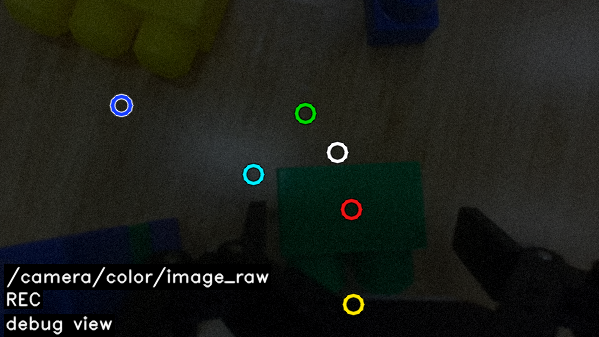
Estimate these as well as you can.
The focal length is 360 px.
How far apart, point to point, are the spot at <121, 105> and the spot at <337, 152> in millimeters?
about 116 mm
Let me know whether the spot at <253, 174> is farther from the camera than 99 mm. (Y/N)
Y
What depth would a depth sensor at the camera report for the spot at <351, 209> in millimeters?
about 150 mm
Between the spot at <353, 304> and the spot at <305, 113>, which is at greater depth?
the spot at <305, 113>
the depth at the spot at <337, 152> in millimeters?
about 190 mm
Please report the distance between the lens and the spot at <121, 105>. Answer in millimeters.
about 190 mm
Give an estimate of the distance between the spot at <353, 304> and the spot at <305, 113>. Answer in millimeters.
about 118 mm
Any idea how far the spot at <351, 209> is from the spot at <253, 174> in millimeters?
about 61 mm
